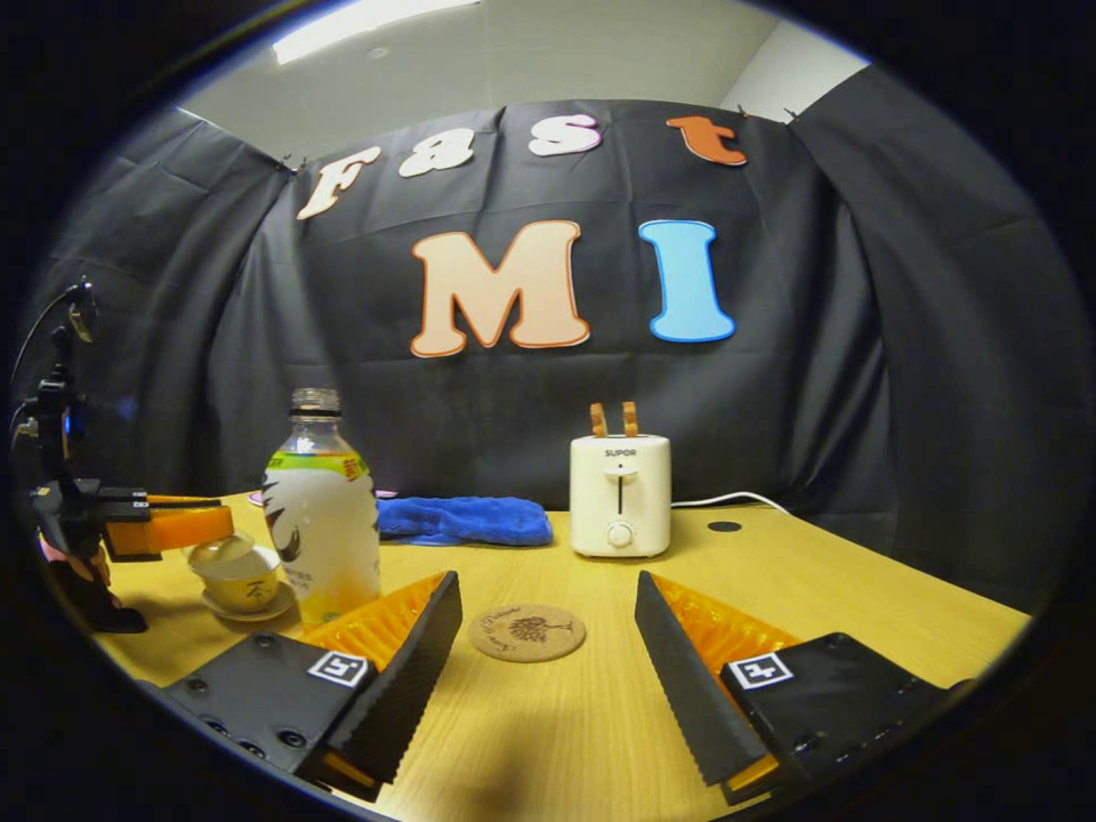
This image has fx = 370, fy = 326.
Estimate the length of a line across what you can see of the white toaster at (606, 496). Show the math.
Physical size ≈ 13.5 cm
Edges: (570, 496), (670, 496)
Size in the image = 670 − 570 = 100 px
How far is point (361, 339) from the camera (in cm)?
86.8
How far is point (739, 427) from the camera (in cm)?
76.7
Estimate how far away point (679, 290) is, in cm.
78.1
